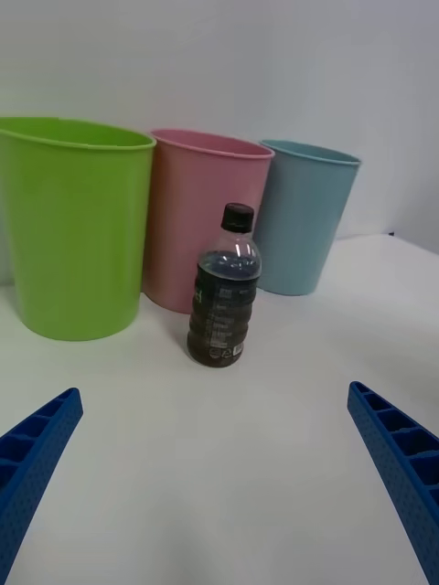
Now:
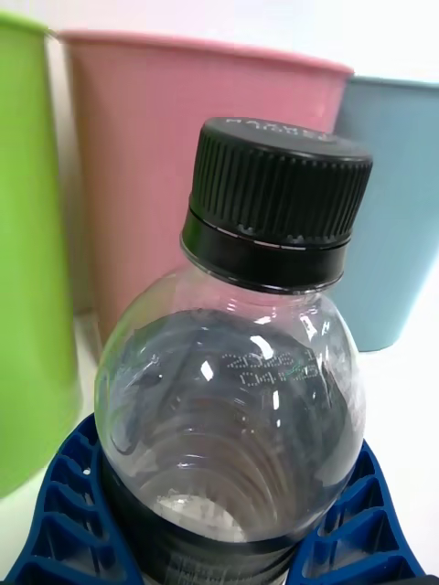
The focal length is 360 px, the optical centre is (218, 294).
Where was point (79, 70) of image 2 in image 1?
[161, 152]
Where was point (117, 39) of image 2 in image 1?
[181, 146]
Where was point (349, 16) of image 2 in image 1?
[290, 103]
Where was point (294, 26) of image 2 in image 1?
[257, 109]
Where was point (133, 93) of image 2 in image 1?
[184, 164]
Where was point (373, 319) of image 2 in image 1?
[295, 275]
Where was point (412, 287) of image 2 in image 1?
[316, 258]
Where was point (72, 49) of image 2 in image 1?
[159, 144]
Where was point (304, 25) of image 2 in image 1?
[263, 108]
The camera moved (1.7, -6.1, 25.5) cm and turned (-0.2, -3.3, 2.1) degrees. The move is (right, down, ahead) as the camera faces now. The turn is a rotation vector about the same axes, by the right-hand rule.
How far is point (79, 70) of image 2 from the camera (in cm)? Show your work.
In image 1: (161, 152)
Lens distortion: small
Corrected for the turn = (161, 152) rotated by (0.2, 3.3, -2.1) degrees = (177, 153)
Parallax in x = 177 − 79 = 98 px
Pixels from centre = 177 − 218 = -41 px
Depth = (focal length × move right − pixels from centre × move ahead) ÷ parallax = (360 × 1.7 − (-41) × 25.5) ÷ 98 = (612 − (-1045.5)) ÷ 98 = 1657.5 ÷ 98 = 16.9 cm
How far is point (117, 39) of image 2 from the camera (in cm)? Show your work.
In image 1: (181, 146)
Lens distortion: small
Corrected for the turn = (181, 146) rotated by (0.2, 3.3, -2.1) degrees = (196, 146)
Parallax in y = 146 − 39 = 107 px
Pixels from centre = 146 − 294 = -148 px
Depth = (focal length × move down − pixels from centre × move ahead) ÷ parallax = (360 × (-6.1) − (-148) × 25.5) ÷ 107 = (-2196 − (-3774)) ÷ 107 = 1578 ÷ 107 = 14.7 cm
